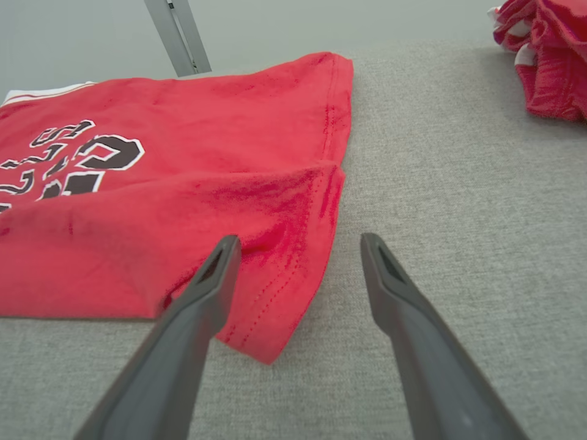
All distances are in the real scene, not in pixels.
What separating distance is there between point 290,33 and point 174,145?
496 mm

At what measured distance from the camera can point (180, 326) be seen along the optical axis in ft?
0.231

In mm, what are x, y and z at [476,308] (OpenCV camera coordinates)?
(75, 36, 125)

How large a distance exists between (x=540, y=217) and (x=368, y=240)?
10.5 cm

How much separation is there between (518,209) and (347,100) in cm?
13.0

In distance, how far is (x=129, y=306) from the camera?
0.142 m

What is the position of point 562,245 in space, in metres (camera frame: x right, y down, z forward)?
(0.122, 0.012, 0.136)

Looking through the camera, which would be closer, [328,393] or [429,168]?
[328,393]

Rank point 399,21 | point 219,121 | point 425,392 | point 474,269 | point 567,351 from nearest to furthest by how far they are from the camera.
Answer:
1. point 425,392
2. point 567,351
3. point 474,269
4. point 219,121
5. point 399,21

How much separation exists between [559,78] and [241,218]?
0.198 m

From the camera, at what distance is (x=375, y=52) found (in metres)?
0.304

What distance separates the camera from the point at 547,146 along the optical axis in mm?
177

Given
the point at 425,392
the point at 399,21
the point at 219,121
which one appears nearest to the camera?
the point at 425,392

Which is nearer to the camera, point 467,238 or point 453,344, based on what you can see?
point 453,344

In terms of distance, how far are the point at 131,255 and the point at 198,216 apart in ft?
0.122

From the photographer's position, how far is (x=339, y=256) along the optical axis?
14.9 centimetres

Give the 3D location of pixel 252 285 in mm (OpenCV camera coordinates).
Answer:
(-18, 29, 132)

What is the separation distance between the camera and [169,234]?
5.59 inches

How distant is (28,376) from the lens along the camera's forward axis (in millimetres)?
133

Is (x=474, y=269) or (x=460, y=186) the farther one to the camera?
(x=460, y=186)

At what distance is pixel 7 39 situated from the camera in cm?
58.1

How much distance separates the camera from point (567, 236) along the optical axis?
0.455 feet

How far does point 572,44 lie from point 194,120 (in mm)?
234
